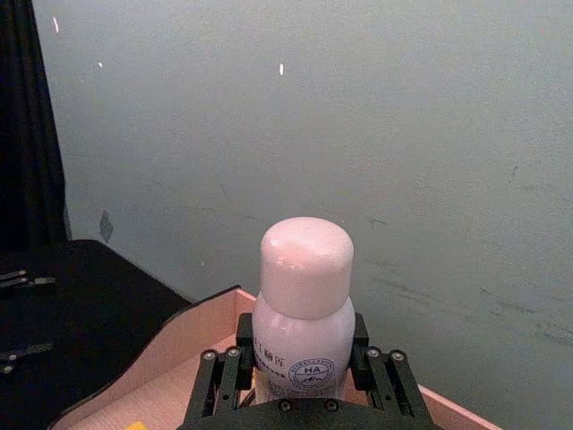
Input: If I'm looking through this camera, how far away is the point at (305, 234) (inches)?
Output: approx. 5 in
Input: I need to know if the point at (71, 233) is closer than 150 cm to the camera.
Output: yes
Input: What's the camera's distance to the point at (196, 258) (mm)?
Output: approx. 565 mm
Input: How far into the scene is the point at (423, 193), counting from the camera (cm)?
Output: approx. 31 cm
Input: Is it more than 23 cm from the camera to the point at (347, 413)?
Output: no
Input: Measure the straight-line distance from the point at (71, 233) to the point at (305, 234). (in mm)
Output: approx. 984 mm
